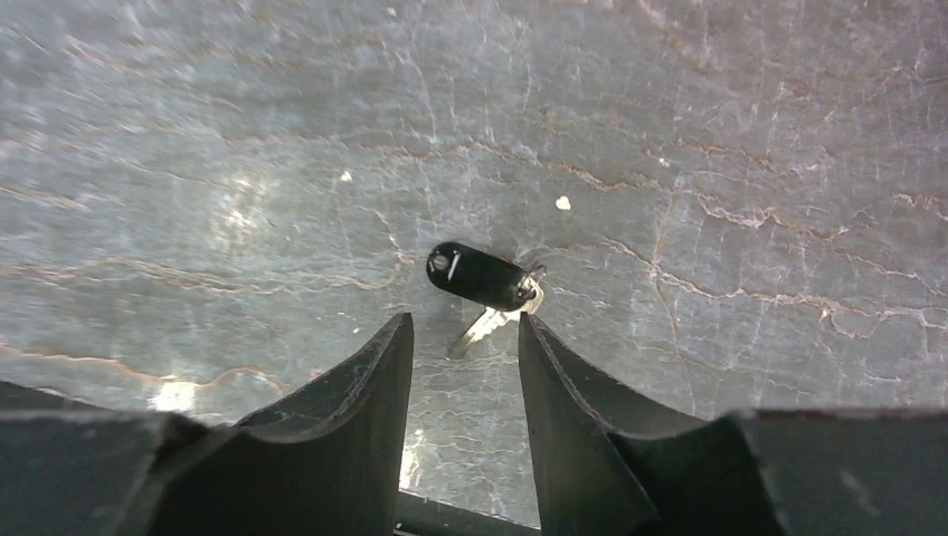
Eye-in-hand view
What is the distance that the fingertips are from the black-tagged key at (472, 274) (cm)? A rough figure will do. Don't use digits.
Seven centimetres
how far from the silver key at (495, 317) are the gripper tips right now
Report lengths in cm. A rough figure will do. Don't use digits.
Seven centimetres
